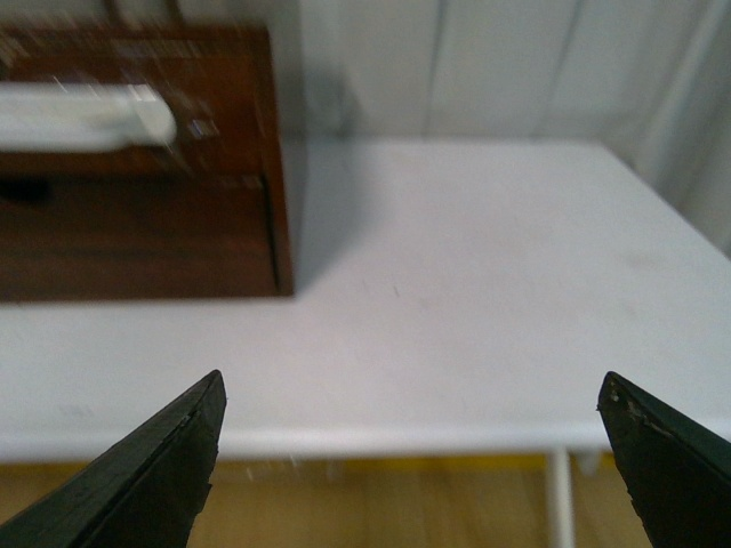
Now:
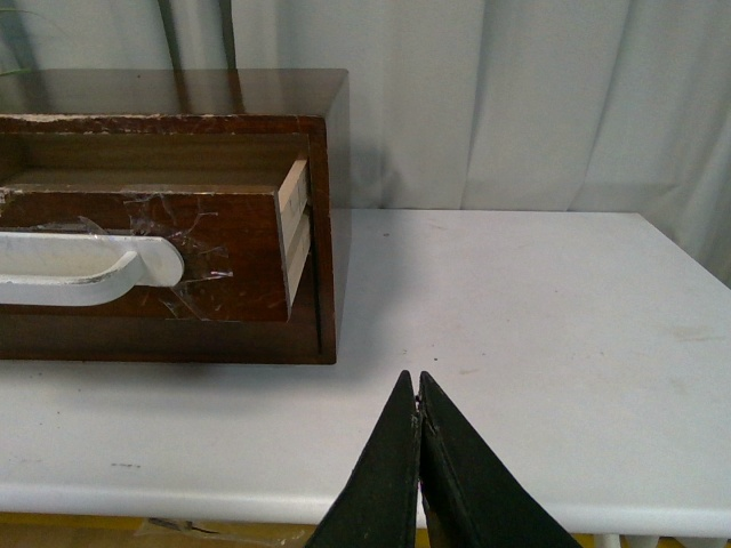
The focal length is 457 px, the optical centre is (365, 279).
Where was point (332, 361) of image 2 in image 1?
[289, 294]
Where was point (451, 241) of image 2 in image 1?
[412, 171]
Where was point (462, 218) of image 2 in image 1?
[423, 147]
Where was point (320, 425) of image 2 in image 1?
[278, 359]
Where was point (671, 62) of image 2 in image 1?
out of view
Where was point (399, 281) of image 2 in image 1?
[358, 212]
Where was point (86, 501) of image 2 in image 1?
[34, 446]
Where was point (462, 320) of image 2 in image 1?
[422, 251]
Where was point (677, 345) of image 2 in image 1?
[631, 271]
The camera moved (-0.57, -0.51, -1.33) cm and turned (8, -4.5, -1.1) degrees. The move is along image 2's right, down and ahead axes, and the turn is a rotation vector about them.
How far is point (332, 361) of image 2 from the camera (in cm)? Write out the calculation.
Same point in image 1: (289, 294)
Lens distortion: small
With the camera's turn undone = (289, 294) rotated by (-8, 4.5, 1.1) degrees = (324, 357)
Parallax in x = 324 - 332 = -8 px, too small to triangulate
Depth by eye ≈ 39.0 cm
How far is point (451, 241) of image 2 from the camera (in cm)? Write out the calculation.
Same point in image 1: (412, 171)
Lens distortion: small
With the camera's turn undone = (412, 171) rotated by (-8, 4.5, 1.1) degrees = (449, 237)
Parallax in y = 237 - 241 = -4 px, too small to triangulate
Depth by eye ≈ 58.6 cm
